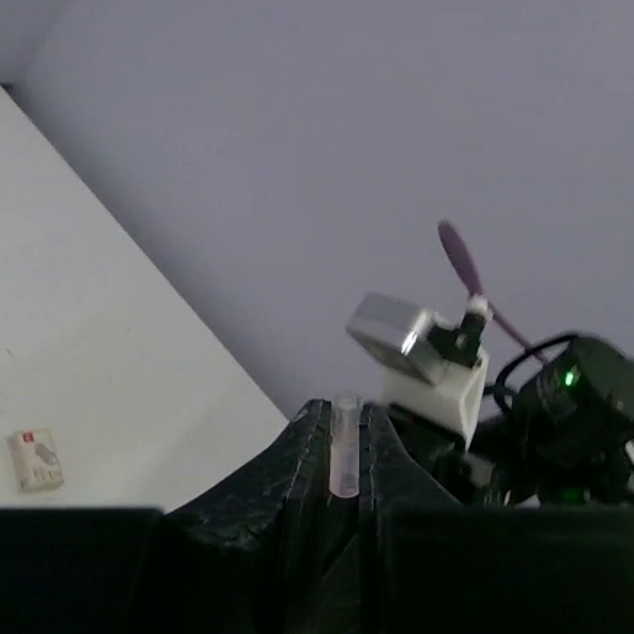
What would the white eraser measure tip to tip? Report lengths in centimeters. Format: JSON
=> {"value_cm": 5.4}
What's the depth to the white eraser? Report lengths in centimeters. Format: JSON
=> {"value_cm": 49.6}
